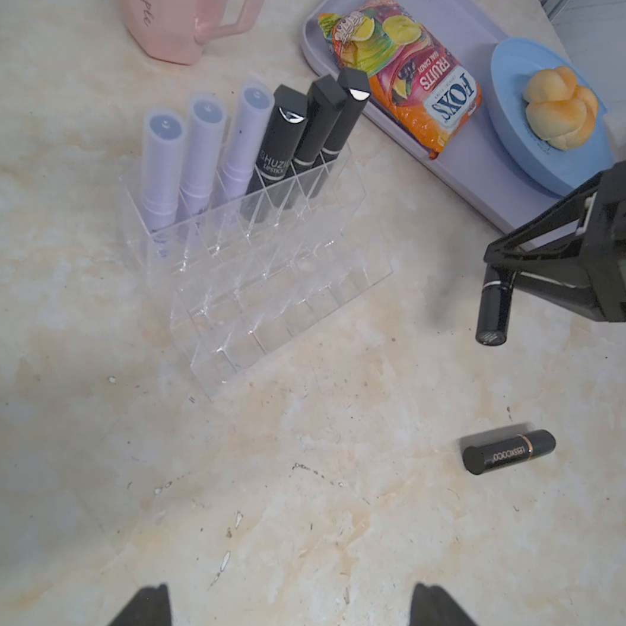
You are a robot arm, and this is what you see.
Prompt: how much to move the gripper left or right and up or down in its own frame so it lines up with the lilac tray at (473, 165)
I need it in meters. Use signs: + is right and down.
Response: [+0.190, -0.080]

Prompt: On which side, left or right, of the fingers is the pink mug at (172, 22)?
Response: left

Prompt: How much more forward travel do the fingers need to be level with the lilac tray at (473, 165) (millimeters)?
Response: 369

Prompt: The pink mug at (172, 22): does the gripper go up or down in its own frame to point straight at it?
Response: up

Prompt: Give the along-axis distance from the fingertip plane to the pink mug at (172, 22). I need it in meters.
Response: 0.270

